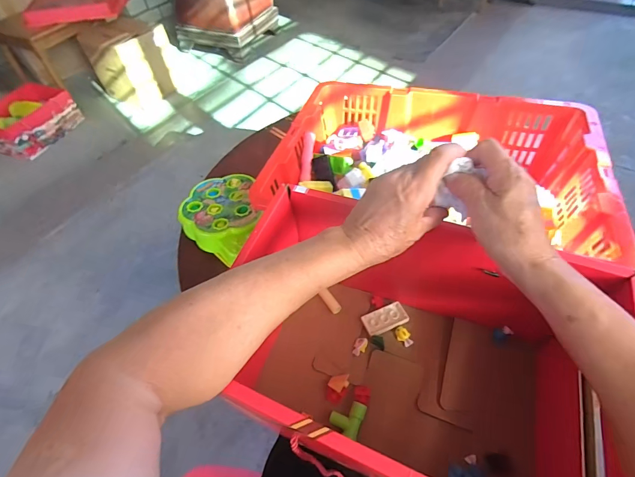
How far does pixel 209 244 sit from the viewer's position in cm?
60.8

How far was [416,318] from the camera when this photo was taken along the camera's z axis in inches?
20.15

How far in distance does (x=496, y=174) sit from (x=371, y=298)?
0.962 feet

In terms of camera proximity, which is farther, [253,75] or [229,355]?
[253,75]

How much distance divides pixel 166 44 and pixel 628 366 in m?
2.73

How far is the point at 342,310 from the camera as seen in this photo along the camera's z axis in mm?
520

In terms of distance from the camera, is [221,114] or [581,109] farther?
[221,114]

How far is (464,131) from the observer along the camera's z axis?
25.91 inches

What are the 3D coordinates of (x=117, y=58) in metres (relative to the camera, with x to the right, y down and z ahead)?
(-1.185, -1.064, 2.015)

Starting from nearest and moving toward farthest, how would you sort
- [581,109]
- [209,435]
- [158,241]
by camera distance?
[581,109] → [209,435] → [158,241]

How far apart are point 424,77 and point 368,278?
7.804ft

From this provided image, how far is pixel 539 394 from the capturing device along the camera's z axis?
44.2cm

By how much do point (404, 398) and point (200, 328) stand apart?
1.036 ft

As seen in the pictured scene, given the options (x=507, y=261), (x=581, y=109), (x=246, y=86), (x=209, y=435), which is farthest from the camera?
(x=246, y=86)

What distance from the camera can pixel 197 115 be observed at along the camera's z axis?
2171 mm

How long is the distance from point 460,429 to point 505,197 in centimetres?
30.7

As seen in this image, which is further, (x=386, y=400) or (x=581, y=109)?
(x=581, y=109)

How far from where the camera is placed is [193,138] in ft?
6.55

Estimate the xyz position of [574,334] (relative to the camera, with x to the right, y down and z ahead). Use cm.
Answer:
(17.9, 6.7, 23.6)

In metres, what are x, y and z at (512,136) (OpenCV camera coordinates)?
(0.371, -0.195, 0.647)

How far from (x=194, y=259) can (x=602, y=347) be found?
0.58 meters

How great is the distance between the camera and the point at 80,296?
4.538 ft

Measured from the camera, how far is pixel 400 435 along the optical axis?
0.42 m
